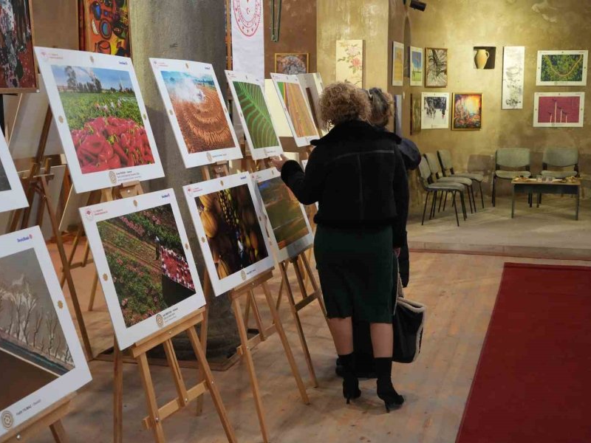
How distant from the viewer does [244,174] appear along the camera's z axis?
3.53 m

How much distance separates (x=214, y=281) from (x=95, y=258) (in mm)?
715

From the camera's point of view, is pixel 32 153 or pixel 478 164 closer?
pixel 32 153

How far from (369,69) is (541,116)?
339 cm

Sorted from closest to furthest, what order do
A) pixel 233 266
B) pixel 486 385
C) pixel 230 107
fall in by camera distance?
pixel 233 266, pixel 486 385, pixel 230 107

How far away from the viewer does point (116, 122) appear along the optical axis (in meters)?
2.92

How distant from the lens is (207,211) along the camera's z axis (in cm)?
321

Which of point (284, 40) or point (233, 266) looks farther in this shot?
point (284, 40)

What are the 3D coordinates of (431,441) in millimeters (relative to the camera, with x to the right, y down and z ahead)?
(583, 943, 3238)

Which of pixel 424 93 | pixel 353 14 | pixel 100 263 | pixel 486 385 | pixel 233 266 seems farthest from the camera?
pixel 424 93

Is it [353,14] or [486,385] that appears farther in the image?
[353,14]

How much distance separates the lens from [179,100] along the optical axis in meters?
3.34

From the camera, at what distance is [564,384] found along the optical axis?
389 cm

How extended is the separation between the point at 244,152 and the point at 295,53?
4805 millimetres

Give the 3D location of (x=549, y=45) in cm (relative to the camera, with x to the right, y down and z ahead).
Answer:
(369, -256, 1098)

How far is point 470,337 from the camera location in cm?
467

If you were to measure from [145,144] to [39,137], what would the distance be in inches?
48.5

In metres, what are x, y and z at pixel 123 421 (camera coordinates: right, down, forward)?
(-0.79, 0.92, 3.47)

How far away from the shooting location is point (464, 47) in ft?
36.6

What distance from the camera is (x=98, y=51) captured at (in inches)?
227

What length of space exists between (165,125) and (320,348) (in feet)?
5.17

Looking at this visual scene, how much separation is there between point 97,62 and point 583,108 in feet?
31.2

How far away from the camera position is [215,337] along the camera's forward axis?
4.29 meters
